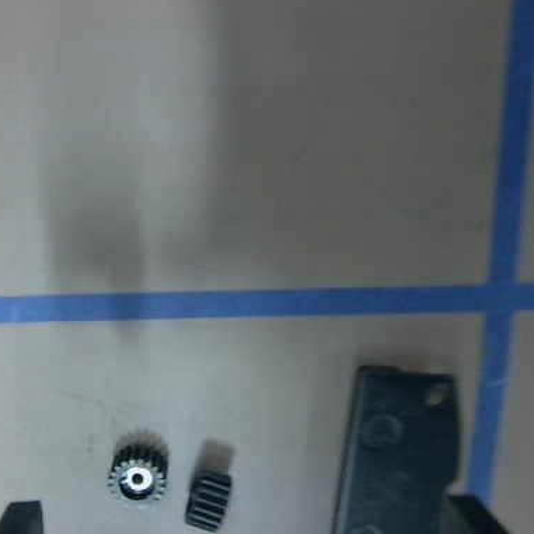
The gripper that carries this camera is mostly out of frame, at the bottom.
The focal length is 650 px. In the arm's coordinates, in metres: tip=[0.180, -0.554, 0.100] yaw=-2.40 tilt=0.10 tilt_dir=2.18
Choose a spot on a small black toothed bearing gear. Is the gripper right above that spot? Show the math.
Small black toothed bearing gear: pixel (209, 492)
Spot straight below the gripper: (225, 390)
Error right in the picture ≈ -0.007 m
Error up in the picture ≈ -0.037 m
Picture right, in the arm's axes = (cos(yaw), sin(yaw)) = (cos(-2.40), sin(-2.40)) = (-0.737, -0.675)
Picture up, in the arm's axes = (-sin(yaw), cos(yaw)) = (0.675, -0.737)
Move = error right × picture right + error up × picture up = -0.007 × (-0.737, -0.675) + (-0.037) × (0.675, -0.737) = (-0.020, 0.032) m
Target = tip + move = (0.180, -0.554) + (-0.020, 0.032) = (0.160, -0.522) m
Length of the move = √((-0.020)² + 0.032²) = 0.038 m
Lined up (within 0.02 m)? 0.038 ≥ 0.02, so no
